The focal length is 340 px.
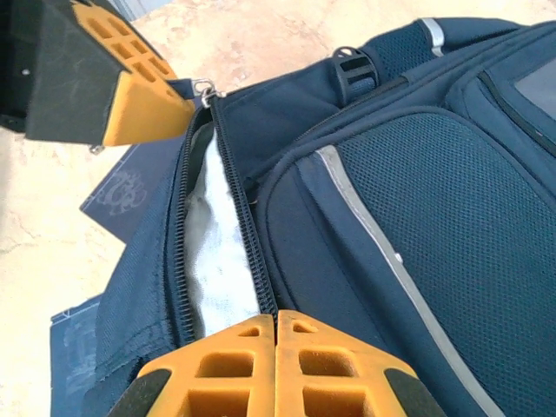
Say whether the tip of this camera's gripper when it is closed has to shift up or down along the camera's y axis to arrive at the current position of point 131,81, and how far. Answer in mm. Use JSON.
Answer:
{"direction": "up", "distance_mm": 84}

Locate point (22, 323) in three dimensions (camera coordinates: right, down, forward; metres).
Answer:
(-0.242, 0.112, 0.324)

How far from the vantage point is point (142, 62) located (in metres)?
0.154

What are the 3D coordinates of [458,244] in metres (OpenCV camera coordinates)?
(0.090, 0.019, 0.169)

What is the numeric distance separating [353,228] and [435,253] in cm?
4.2

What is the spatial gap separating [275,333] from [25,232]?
402 millimetres

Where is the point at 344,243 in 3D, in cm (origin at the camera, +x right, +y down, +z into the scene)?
(3.3, 1.8, 16.5)

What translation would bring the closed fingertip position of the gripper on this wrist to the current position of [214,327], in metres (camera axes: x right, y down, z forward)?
(-0.021, 0.006, 0.019)

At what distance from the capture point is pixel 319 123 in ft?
0.647

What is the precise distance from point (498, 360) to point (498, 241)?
2.22 inches

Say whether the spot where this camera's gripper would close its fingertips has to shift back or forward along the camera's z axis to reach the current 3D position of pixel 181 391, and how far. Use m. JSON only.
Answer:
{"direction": "back", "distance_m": 0.036}

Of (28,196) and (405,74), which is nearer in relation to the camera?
(405,74)

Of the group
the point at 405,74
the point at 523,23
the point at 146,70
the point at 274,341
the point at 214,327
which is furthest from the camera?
the point at 523,23

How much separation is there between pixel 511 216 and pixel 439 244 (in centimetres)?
4.6

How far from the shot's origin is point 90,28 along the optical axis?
135mm

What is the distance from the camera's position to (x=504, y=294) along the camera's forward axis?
0.160 metres

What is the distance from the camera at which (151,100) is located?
0.485 feet

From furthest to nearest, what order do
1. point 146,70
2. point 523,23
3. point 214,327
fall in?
point 523,23
point 146,70
point 214,327

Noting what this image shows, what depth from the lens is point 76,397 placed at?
272 millimetres

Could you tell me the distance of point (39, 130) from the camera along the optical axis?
5.80 inches

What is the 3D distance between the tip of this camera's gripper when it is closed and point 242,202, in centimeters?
4.6

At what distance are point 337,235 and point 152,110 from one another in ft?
0.339

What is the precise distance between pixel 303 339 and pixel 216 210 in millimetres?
69

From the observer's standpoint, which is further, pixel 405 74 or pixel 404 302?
pixel 405 74

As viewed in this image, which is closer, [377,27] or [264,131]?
[264,131]

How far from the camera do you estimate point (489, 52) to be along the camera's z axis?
0.240m

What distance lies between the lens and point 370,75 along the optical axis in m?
0.231
